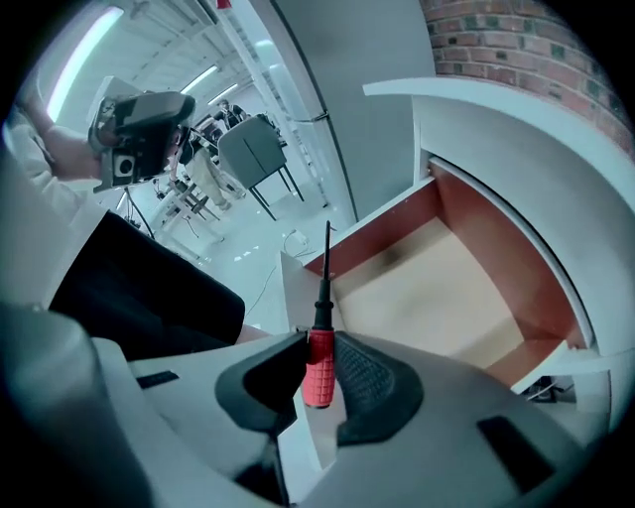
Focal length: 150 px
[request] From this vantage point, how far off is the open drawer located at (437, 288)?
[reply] 223 mm.
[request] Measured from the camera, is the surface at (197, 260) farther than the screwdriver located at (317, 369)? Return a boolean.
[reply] True
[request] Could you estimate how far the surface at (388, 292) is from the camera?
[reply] 272 mm.
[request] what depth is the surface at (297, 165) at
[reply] 1967 mm.
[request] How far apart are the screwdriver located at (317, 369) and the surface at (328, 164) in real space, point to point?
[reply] 607 mm.
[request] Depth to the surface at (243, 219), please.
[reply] 1740 mm.
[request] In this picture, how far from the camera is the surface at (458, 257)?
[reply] 217 mm.
